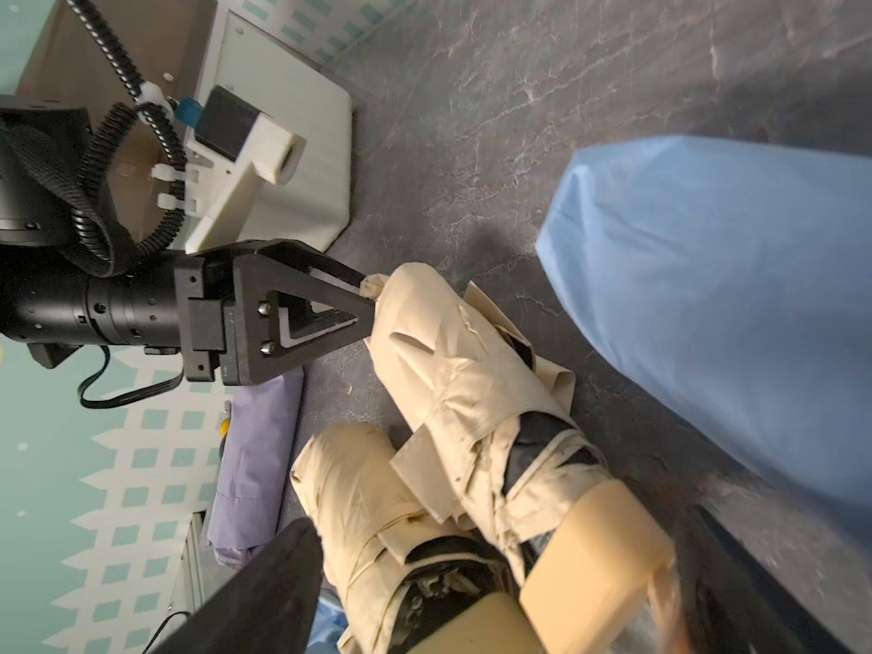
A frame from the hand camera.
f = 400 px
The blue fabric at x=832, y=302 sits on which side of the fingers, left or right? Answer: Going by the photo, right.
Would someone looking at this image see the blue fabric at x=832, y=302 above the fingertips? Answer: Yes.
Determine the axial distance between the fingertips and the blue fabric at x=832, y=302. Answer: Roughly 13 millimetres ahead of the tips.
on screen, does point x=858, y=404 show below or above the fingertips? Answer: Point x=858, y=404 appears above the fingertips in the image.
